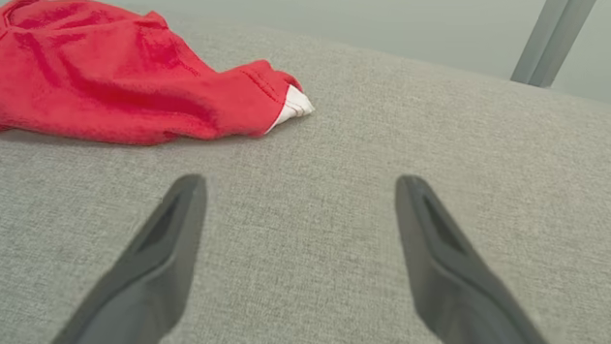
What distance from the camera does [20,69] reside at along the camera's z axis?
270 mm

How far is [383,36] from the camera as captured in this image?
76.7 centimetres

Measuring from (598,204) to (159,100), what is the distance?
274 mm

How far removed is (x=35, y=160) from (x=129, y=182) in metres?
0.056

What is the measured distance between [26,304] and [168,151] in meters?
0.111

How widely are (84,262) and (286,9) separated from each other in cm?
63.7

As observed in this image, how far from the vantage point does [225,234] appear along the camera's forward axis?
9.05 inches

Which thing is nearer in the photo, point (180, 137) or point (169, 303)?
point (169, 303)

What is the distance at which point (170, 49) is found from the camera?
30.9 centimetres

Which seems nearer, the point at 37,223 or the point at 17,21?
the point at 37,223

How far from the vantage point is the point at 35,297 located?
0.191 metres

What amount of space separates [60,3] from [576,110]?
427 millimetres

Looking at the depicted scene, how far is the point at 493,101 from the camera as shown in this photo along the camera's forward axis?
0.398 m

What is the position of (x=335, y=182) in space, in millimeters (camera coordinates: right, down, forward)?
(17, 6, 272)

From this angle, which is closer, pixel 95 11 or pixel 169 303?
pixel 169 303

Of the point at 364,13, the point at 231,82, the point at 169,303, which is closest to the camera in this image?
the point at 169,303

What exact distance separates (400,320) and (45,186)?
0.187 meters

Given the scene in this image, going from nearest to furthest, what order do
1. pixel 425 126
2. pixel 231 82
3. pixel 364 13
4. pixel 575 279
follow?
pixel 575 279
pixel 231 82
pixel 425 126
pixel 364 13

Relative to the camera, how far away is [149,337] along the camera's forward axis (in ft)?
0.245

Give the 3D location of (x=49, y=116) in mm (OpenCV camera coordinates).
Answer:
(-143, -31, 257)

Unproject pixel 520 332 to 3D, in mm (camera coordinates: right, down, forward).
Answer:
(31, 23, 68)

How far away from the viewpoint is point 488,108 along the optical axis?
38.4 cm

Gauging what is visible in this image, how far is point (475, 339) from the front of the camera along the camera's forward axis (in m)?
0.070
